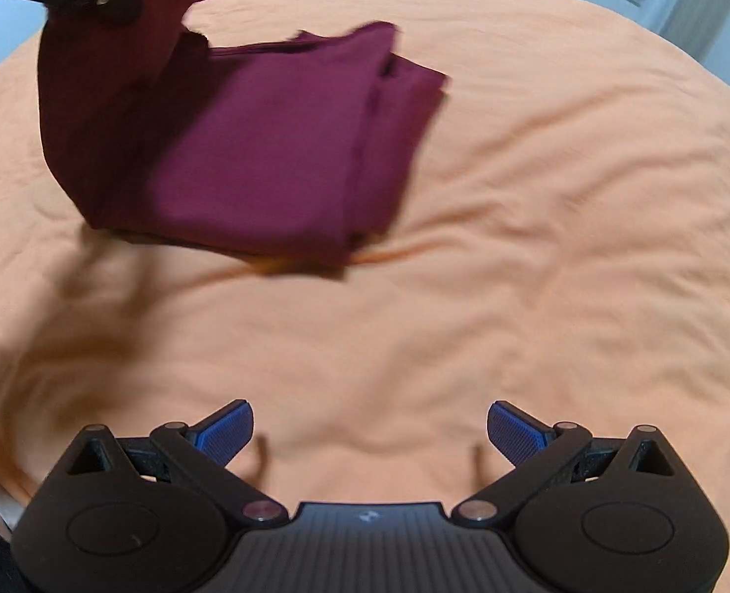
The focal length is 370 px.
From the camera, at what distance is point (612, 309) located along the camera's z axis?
21.1 centimetres

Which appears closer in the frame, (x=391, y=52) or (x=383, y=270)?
(x=383, y=270)

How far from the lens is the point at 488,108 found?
0.287m

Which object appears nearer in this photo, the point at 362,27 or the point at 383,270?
the point at 383,270

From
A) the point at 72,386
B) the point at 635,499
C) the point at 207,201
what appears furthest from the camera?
the point at 207,201

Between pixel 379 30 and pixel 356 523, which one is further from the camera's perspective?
pixel 379 30

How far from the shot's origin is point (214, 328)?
199mm

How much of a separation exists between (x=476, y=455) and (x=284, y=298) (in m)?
0.139

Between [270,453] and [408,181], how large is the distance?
0.193 m

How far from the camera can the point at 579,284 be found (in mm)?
224

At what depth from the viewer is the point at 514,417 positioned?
0.111 meters

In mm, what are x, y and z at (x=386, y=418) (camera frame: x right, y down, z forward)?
(11, 64, 187)

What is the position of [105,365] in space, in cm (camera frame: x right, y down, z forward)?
(-15.9, 3.9, 18.2)

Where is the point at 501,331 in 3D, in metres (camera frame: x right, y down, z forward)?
(0.083, 0.020, 0.212)

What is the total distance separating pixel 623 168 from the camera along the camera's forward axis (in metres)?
0.245

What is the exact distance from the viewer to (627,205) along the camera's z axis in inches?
9.22

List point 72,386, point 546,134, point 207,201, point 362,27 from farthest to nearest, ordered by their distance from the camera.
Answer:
point 362,27
point 546,134
point 207,201
point 72,386

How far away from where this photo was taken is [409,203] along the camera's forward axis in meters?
0.243

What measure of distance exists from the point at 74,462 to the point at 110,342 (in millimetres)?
156

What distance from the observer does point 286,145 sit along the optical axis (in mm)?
254

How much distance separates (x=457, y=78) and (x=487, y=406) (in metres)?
0.299

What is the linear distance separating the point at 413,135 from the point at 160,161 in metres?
0.192

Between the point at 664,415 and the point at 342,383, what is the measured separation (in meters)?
0.214
